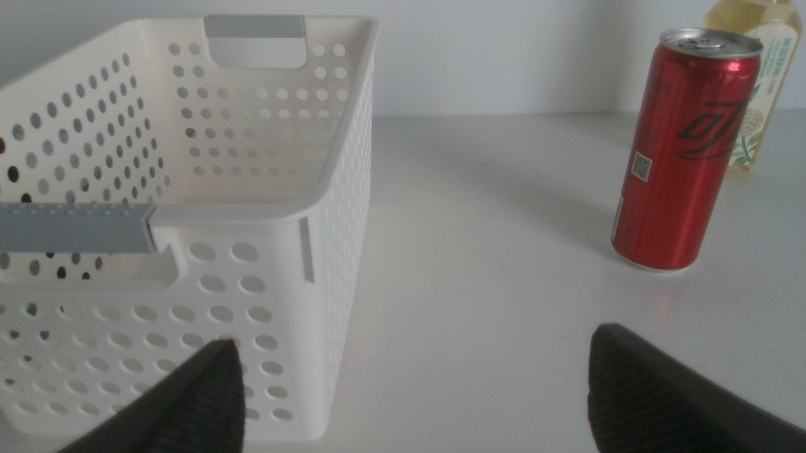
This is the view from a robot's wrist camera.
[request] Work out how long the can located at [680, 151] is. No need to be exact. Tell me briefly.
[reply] close to 149 mm
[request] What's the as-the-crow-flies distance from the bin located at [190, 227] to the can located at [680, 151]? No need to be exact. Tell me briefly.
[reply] About 273 mm, straight-line.
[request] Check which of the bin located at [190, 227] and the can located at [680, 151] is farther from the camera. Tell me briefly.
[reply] The can, I'd say.
